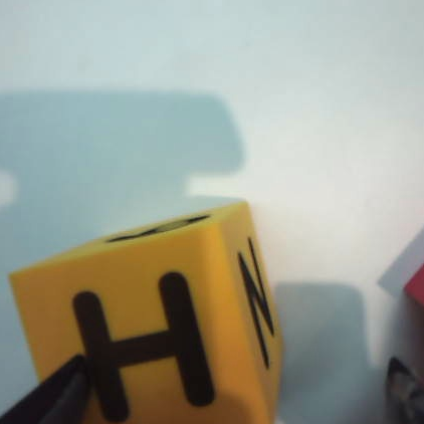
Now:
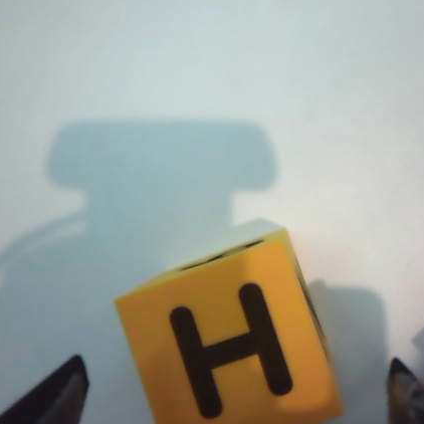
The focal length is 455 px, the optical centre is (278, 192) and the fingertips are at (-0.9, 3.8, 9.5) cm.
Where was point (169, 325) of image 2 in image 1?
[72, 311]
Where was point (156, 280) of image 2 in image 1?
[63, 256]
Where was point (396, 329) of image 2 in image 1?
[359, 273]
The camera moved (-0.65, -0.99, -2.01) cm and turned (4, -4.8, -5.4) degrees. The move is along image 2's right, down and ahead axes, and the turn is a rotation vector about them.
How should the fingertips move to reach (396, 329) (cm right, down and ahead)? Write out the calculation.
Same point in image 1: (359, 273)
Lens distortion: small, but the shift is too small to rely on once the turn is undone
Depth: about 17.2 cm
Right of the camera = (x - centre x) * depth / focal length = (396 - 278) * 17.2 / 455 = 4.5 cm
Down from the camera = (y - centre y) * depth / focal length = (329 - 192) * 17.2 / 455 = 5.2 cm
From the fingertips = (right, down, depth) - fingertips = (4.5, 5.2, 17.2) - (-0.9, 3.8, 9.5) = (5.4, 1.4, 7.7) cm
Is that point where the fingertips would close? no
